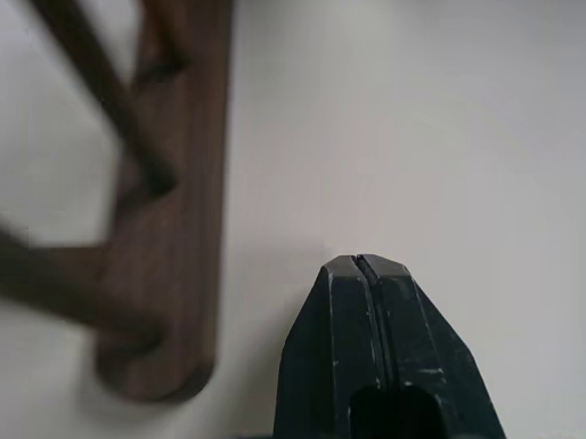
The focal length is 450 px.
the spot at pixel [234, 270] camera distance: 11.5 cm
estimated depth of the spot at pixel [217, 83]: 13.5 cm
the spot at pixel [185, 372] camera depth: 10.0 cm
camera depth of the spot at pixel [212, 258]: 11.2 cm
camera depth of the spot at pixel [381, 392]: 6.0 cm
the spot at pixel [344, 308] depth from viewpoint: 7.2 cm
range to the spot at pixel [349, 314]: 7.1 cm
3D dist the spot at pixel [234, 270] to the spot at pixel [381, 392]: 6.2 cm
